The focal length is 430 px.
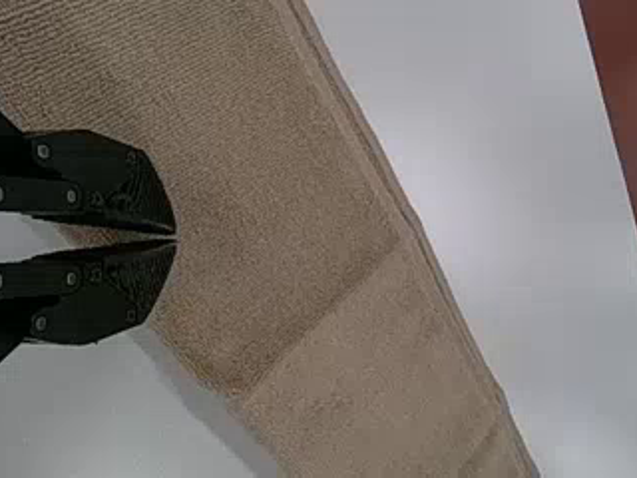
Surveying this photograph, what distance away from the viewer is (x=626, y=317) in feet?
1.595

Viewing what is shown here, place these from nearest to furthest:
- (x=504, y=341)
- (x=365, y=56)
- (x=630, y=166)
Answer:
(x=365, y=56) < (x=504, y=341) < (x=630, y=166)

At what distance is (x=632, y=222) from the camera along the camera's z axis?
47.2cm

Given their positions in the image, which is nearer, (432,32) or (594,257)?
(432,32)

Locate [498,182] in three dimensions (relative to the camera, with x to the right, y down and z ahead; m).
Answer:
(0.148, -0.047, 0.353)

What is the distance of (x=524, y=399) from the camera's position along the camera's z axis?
0.394 m

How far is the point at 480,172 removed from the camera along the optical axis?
34.2cm

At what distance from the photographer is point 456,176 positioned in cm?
32.9

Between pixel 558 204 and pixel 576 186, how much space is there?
0.106 ft

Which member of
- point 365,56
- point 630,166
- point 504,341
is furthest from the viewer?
point 630,166

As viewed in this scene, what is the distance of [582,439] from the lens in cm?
45.7

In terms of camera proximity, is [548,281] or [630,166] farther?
[630,166]

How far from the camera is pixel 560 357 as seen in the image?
421 mm

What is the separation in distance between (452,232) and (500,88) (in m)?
0.125

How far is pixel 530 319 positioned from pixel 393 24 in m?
0.279

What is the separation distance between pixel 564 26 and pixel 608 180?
16.0cm

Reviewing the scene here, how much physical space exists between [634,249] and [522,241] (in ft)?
0.683

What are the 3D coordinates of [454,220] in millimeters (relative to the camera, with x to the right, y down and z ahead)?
(105, -15, 331)

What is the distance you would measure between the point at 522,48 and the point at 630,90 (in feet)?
7.739

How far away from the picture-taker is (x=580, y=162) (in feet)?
1.343

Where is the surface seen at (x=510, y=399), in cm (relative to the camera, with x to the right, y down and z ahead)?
(17.2, 14.3, 38.4)

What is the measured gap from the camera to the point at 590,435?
1.529ft

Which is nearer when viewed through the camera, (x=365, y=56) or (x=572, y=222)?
(x=365, y=56)
